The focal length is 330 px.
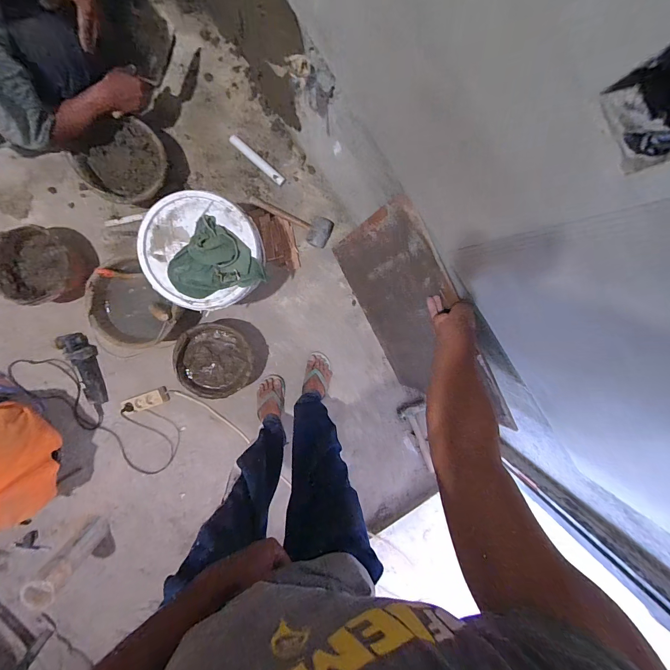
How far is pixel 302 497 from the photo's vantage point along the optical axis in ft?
2.45

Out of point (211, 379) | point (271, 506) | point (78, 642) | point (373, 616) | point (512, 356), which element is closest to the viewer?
point (373, 616)

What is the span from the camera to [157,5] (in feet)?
3.56

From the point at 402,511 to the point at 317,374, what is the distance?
0.71 metres

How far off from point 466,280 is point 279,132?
0.94 metres

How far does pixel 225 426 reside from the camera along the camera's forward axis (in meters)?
1.35

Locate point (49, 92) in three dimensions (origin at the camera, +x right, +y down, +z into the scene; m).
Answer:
(-0.728, -0.617, 0.840)

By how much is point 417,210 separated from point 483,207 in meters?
0.22

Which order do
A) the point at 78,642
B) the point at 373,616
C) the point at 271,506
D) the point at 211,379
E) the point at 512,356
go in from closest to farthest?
the point at 373,616 < the point at 512,356 < the point at 271,506 < the point at 211,379 < the point at 78,642

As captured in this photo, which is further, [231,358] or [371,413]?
[371,413]

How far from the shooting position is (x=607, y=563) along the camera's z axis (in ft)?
2.83

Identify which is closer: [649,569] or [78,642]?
[649,569]

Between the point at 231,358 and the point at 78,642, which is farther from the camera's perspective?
the point at 78,642

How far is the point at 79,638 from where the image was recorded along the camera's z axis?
53.99 inches

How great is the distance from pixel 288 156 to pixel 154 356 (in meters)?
0.88

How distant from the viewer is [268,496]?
90.8 cm

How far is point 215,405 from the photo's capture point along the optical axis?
132.9 centimetres

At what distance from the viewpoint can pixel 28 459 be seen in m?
1.00

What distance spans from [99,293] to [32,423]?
471 mm

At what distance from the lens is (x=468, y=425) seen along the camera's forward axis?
1.524ft

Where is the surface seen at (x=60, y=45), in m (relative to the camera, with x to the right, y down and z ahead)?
(-0.675, -0.711, 0.809)

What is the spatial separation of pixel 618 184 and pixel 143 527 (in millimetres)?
1788

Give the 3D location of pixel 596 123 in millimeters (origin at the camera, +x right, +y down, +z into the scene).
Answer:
(206, -167, 260)
